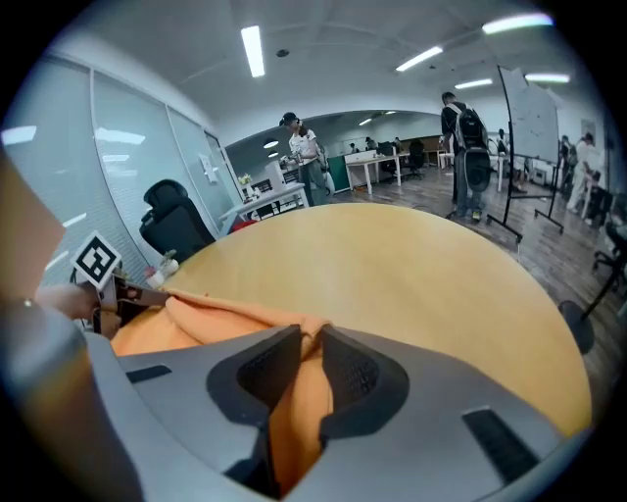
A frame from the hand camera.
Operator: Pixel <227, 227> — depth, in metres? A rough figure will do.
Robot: In camera coordinates, pixel <227, 227> has a depth of 0.91 m.
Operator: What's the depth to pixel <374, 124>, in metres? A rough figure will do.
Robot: Pixel <374, 124> is at a depth of 3.57 m.
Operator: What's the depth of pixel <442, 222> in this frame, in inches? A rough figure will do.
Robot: In this image, the depth of pixel <442, 222> is roughly 8 in.
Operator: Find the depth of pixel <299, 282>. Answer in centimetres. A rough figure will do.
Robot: Looking through the camera, pixel <299, 282> is about 20 cm away.
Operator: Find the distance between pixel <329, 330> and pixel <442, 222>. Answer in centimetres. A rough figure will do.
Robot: The straight-line distance between pixel <329, 330> and pixel <442, 222> is 26 cm.
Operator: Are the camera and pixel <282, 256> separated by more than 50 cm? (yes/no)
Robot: no
